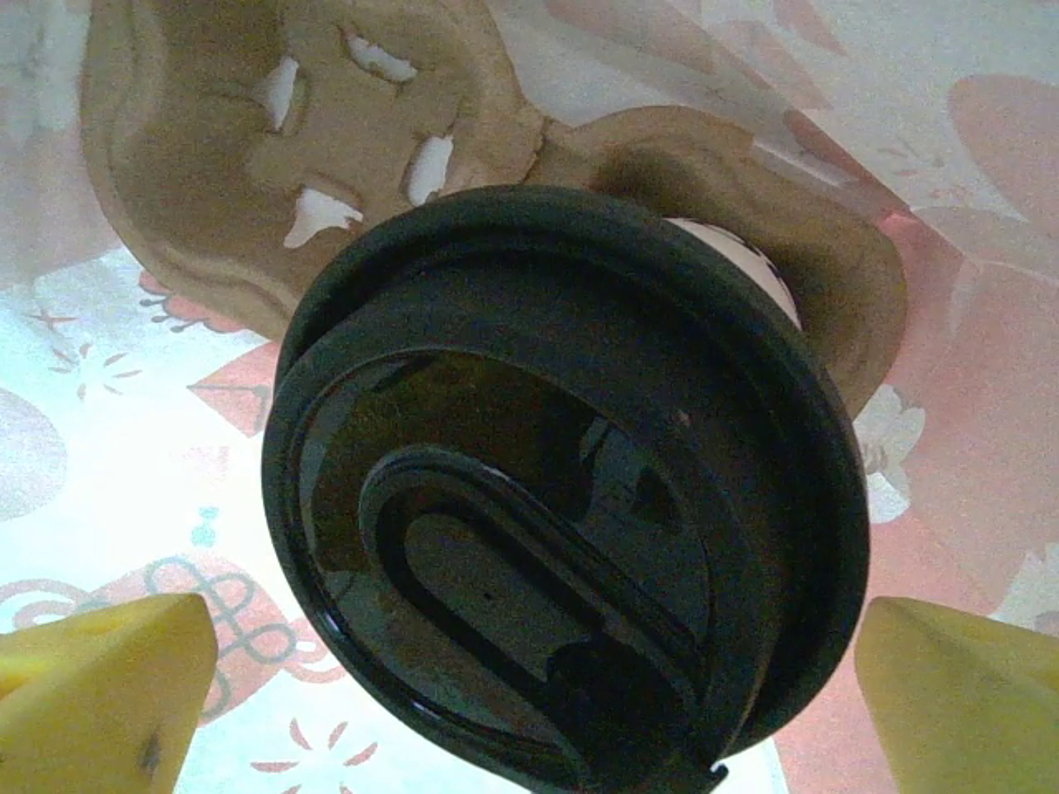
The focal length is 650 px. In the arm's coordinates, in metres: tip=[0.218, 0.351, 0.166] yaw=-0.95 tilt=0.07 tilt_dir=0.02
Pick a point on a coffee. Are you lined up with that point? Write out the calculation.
Coffee: at (563, 497)
Going straight down, the gripper lands at: (535, 623)
Offset right in the picture ≈ 0.003 m
Offset up in the picture ≈ 0.022 m
Picture right, in the arm's axes = (cos(yaw), sin(yaw)) = (cos(-0.95), sin(-0.95)) = (0.582, -0.813)
Picture up, in the arm's axes = (-sin(yaw), cos(yaw)) = (0.813, 0.582)
Move = offset right * picture right + offset up * picture up = 0.003 * (0.582, -0.813) + 0.022 * (0.813, 0.582) = (0.020, 0.010) m
Goal = tip + move = (0.218, 0.351) + (0.020, 0.010) = (0.238, 0.361) m
Length of the move = sqrt(0.020^2 + 0.010^2) = 0.022 m
Lined up (within 0.02 m)? 0.022 >= 0.02, so no
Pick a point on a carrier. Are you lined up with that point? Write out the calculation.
Carrier: at (331, 149)
Going straight down, the gripper lands at: (535, 623)
Offset right in the picture ≈ -0.059 m
Offset up in the picture ≈ 0.059 m
Picture right, in the arm's axes = (cos(yaw), sin(yaw)) = (cos(-0.95), sin(-0.95)) = (0.582, -0.813)
Picture up, in the arm's axes = (-sin(yaw), cos(yaw)) = (0.813, 0.582)
Move = offset right * picture right + offset up * picture up = -0.059 * (0.582, -0.813) + 0.059 * (0.813, 0.582) = (0.014, 0.082) m
Goal = tip + move = (0.218, 0.351) + (0.014, 0.082) = (0.232, 0.433) m
Length of the move = sqrt(0.014^2 + 0.082^2) = 0.083 m
Lined up (within 0.02 m)? 0.083 >= 0.02, so no
